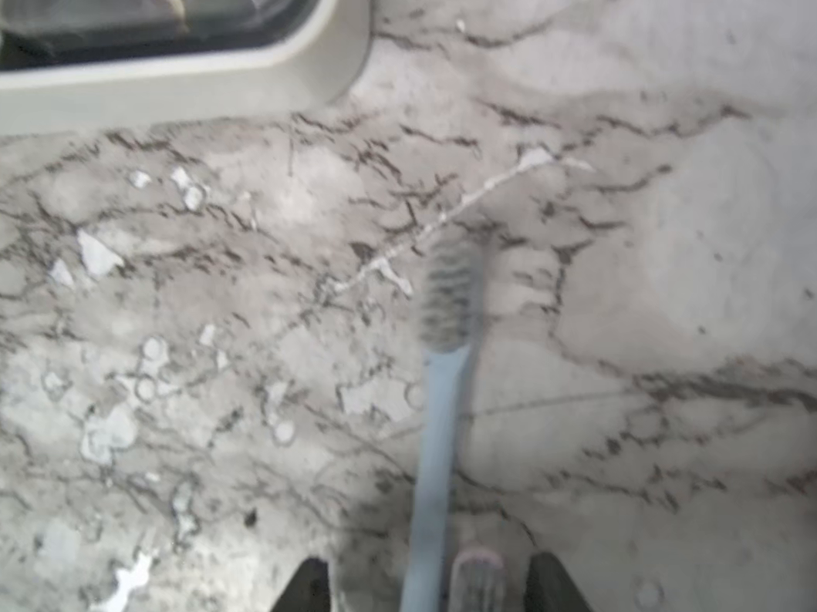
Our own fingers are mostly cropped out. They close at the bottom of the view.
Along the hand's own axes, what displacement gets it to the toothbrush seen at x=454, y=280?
0.5 centimeters to the right / 4.5 centimeters up / 3.1 centimeters forward
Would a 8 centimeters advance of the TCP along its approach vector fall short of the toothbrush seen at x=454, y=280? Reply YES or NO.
NO
